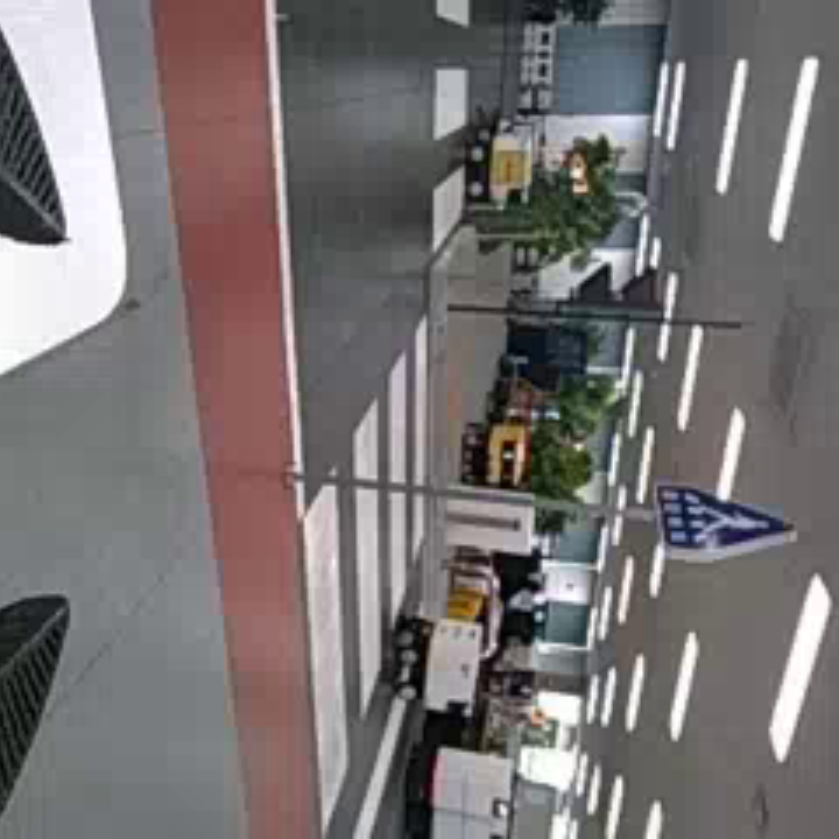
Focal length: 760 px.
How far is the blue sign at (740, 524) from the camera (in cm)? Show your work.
True size ~ 48.2 cm
Endpoints: (662, 524), (791, 524)
Size in the image = 791 - 662 = 129 px
Distance from the camera = focal length * true size / size in the image = 760 * 48.2 / 129 = 284.0 cm
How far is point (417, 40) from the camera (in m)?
5.312
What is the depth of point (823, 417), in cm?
446.2
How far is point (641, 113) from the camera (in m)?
13.796
